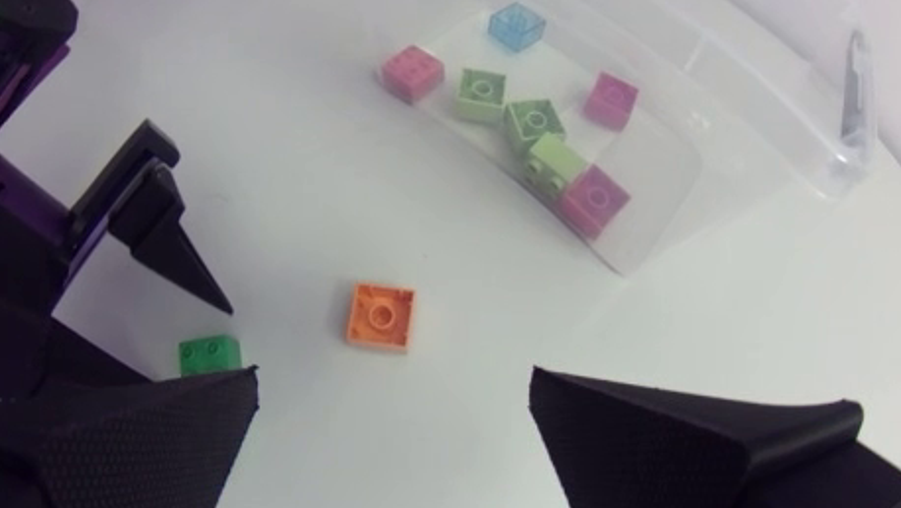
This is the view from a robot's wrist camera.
Do you know how wide the orange brick at (380, 323) is (centimeters)? 3.1 cm
Which is the more faraway one, the green brick at (209, 355) or the pink brick at (414, 69)? The pink brick
Distance between the green brick at (209, 355) and the pink brick at (414, 69) please
I need it in centimeters. 20.9 cm
How far from the camera would you say the orange brick at (380, 323) is (centimeters)? 23.5 cm
